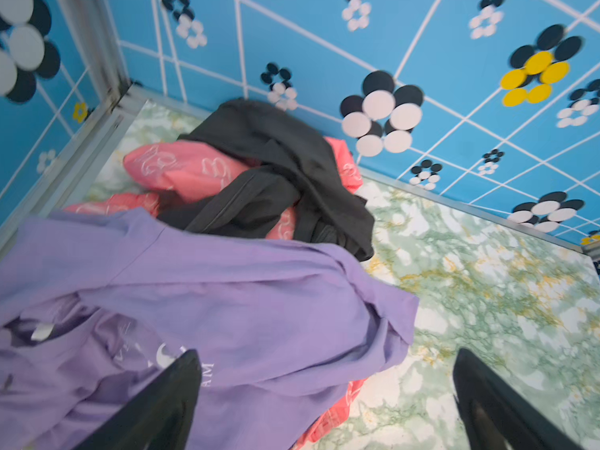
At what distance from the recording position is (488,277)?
1.761 feet

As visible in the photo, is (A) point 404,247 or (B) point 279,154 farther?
(A) point 404,247

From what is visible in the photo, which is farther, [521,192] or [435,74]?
[521,192]

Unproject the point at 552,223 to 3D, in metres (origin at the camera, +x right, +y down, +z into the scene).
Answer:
(0.669, -0.003, 0.649)

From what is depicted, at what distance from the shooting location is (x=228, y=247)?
0.273 metres

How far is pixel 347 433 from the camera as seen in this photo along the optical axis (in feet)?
1.187

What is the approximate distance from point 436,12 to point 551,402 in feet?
2.105

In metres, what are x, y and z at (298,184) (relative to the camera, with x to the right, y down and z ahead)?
(0.000, -0.056, 0.385)

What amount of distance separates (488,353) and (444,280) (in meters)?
0.136

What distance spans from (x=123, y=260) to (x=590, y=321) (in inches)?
35.37

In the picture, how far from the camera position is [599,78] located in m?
0.354

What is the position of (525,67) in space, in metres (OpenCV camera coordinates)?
(0.342, -0.223, 0.364)

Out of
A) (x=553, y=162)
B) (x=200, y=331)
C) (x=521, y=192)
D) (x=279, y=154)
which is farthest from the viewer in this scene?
(x=521, y=192)

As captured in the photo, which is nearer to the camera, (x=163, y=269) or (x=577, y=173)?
(x=163, y=269)

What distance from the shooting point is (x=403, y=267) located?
49.3 centimetres

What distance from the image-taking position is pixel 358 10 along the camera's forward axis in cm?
34.8

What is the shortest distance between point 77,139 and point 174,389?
528 mm

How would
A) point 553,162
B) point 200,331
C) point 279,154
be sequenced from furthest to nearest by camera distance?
point 553,162 > point 279,154 > point 200,331

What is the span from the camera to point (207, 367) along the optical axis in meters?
0.228

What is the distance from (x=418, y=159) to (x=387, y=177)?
0.077m

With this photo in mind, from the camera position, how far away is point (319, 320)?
0.921 ft

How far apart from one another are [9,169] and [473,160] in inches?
29.87

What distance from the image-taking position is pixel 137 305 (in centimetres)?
23.8
